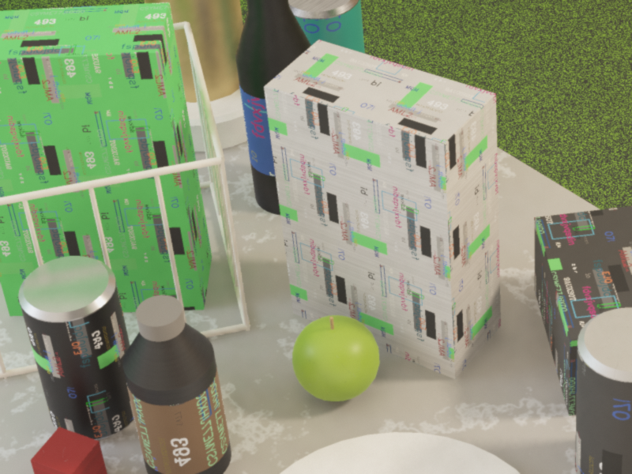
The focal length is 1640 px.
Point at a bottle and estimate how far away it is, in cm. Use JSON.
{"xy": [175, 393], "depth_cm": 105.9}
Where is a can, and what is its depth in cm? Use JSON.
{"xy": [79, 344], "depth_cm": 109.8}
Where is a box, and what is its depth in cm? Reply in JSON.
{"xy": [95, 127], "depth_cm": 115.1}
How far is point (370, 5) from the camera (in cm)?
300.8
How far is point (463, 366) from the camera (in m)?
1.180
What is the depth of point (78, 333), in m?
1.092
